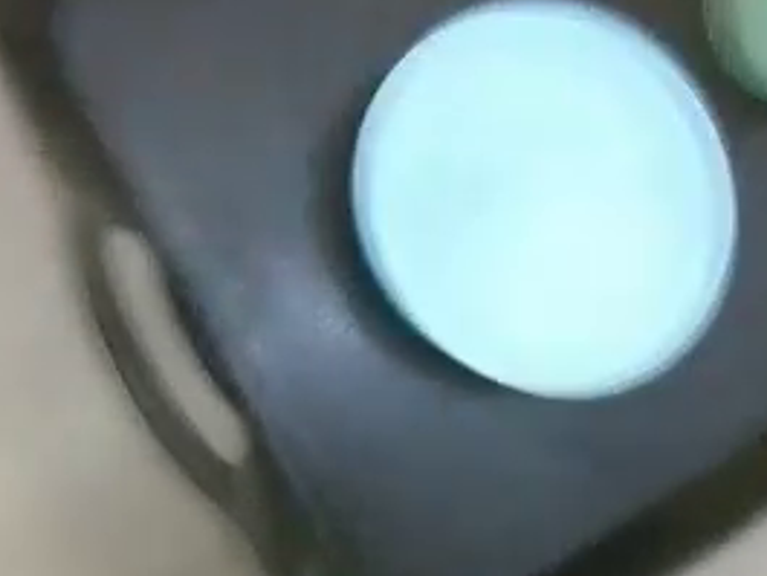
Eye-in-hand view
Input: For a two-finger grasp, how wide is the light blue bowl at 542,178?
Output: about 12.3cm
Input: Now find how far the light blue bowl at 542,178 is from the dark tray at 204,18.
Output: about 12.9cm
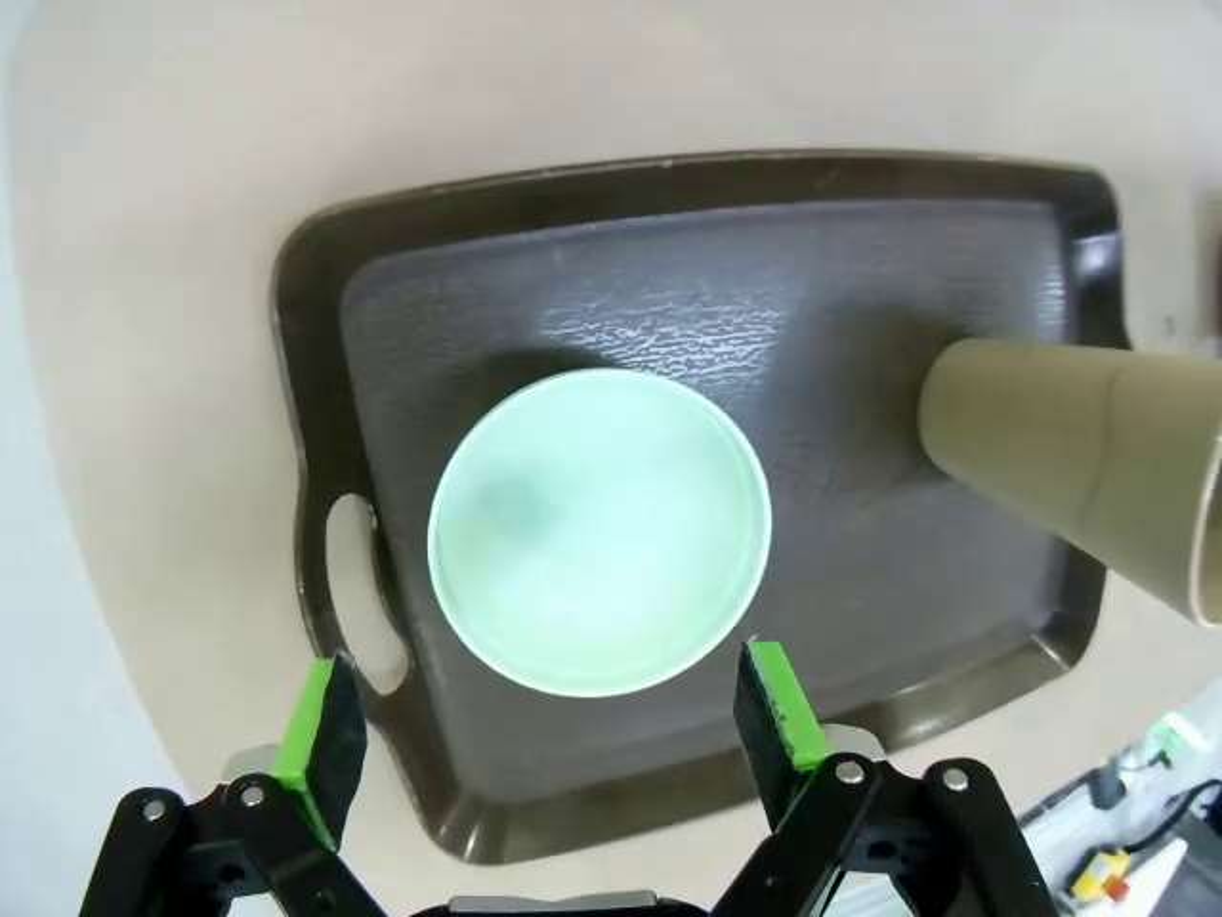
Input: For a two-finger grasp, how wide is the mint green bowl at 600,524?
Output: about 11.5cm
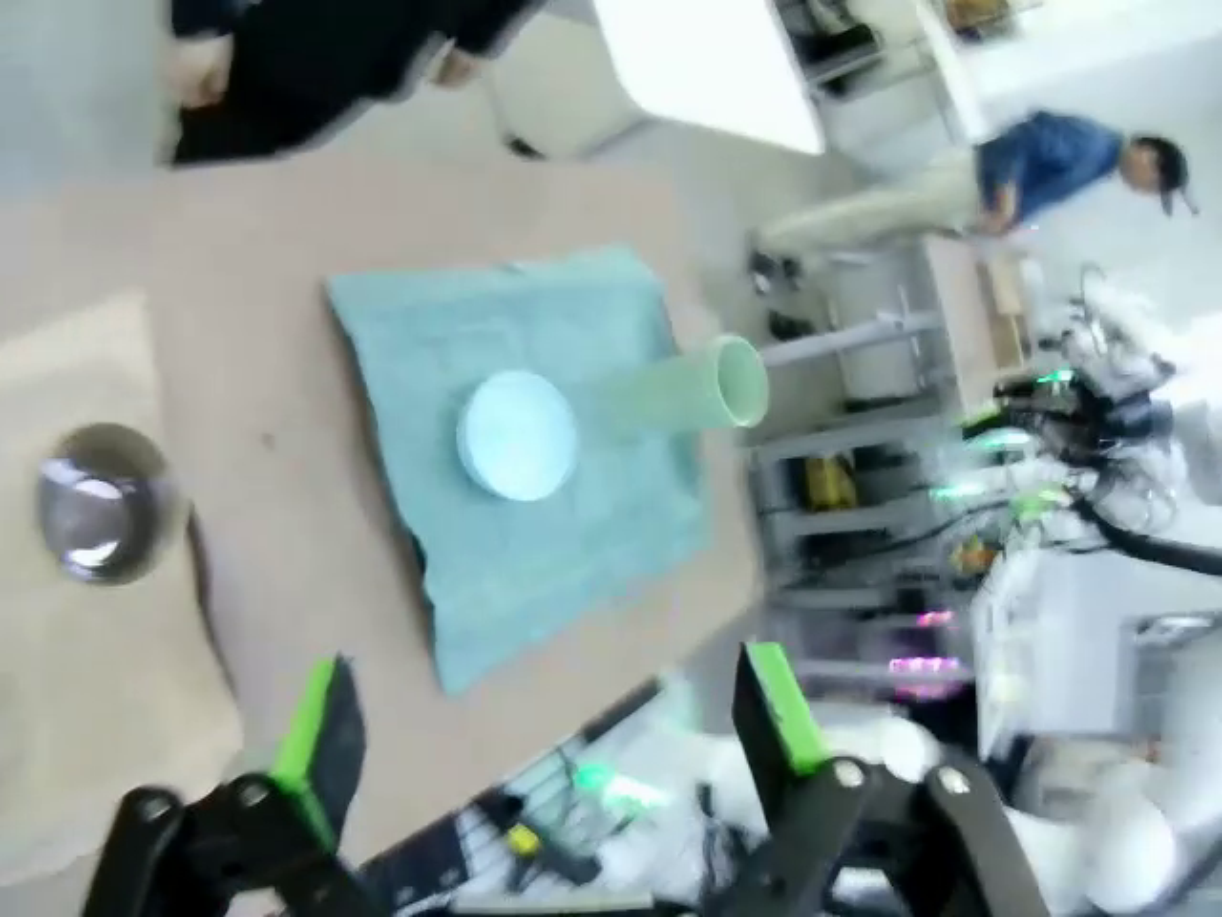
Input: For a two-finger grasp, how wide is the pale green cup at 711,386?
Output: about 7.1cm
